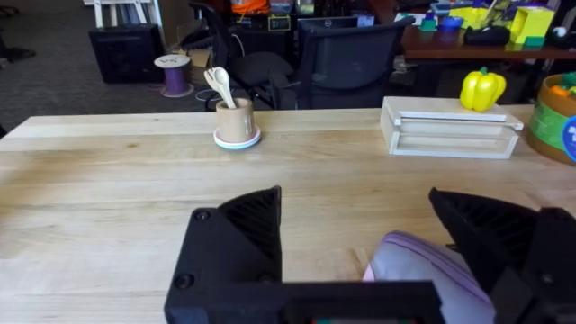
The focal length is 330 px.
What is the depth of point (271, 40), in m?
2.39
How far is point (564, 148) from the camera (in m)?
0.48
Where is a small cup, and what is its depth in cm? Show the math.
Pixel: (237, 129)
Endpoints: (218, 123), (253, 118)
Apparent span = √((253 − 218)² + (123 − 118)²) = 35 px
Physical span ≈ 5.6 cm
Depth = focal length × physical span / apparent span = 330 × 5.6 / 35 = 52.8 cm
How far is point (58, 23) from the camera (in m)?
4.05
